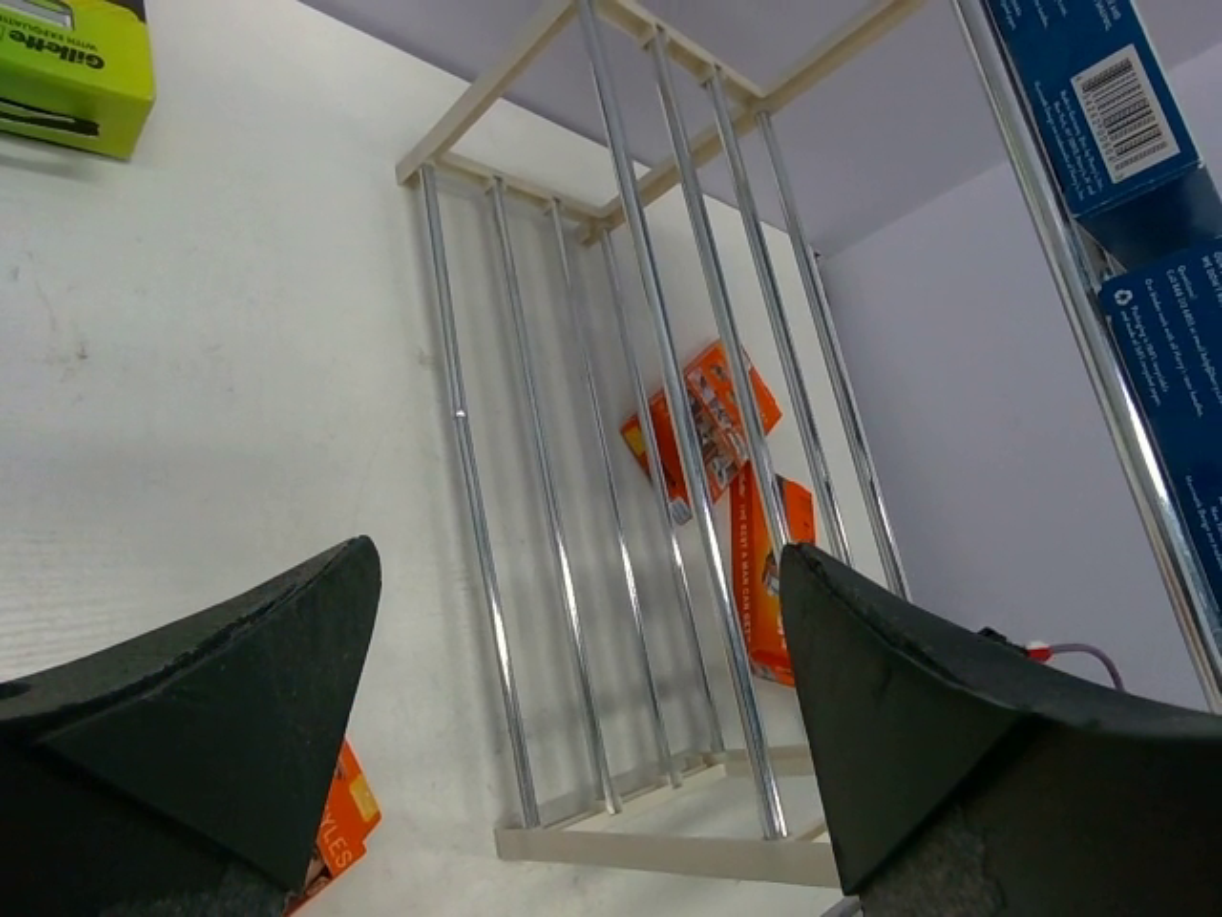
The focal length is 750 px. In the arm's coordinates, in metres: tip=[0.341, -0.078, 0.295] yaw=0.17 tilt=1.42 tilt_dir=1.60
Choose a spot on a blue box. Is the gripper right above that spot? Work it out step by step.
Blue box: at (1135, 182)
Spot straight below the gripper: (170, 714)
Offset right in the image ≈ 0.129 m
Offset up in the image ≈ 0.127 m
Image right, in the arm's axes = (cos(yaw), sin(yaw)) = (cos(0.17), sin(0.17)) = (0.986, 0.169)
Image up, in the arm's axes = (-sin(yaw), cos(yaw)) = (-0.169, 0.986)
Move = offset right × image right + offset up × image up = 0.129 × (0.986, 0.169) + 0.127 × (-0.169, 0.986) = (0.106, 0.147) m
Goal = tip + move = (0.341, -0.078) + (0.106, 0.147) = (0.447, 0.069) m
Distance to move = √(0.106² + 0.147²) = 0.181 m
Lined up (within 0.02 m)? 0.181 ≥ 0.02, so no
